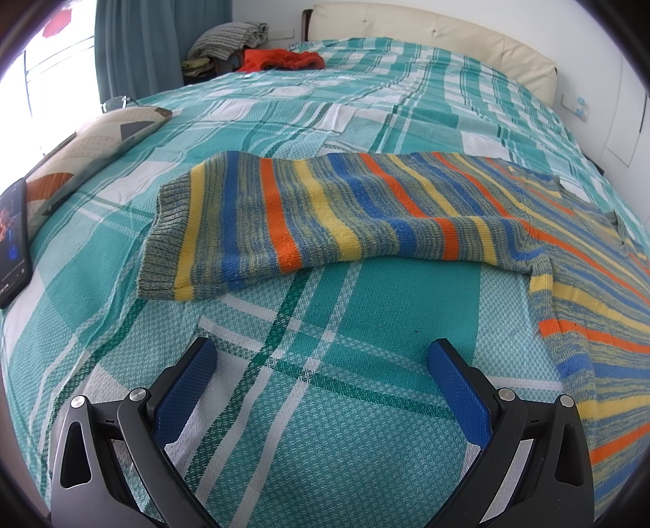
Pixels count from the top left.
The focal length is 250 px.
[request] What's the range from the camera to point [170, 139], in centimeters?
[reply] about 23.9 cm
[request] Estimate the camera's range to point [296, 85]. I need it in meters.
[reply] about 0.442 m
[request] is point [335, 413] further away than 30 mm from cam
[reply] yes
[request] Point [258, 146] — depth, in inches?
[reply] about 7.8 in
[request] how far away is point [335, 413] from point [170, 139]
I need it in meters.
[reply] about 0.330 m
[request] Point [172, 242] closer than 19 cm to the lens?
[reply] yes
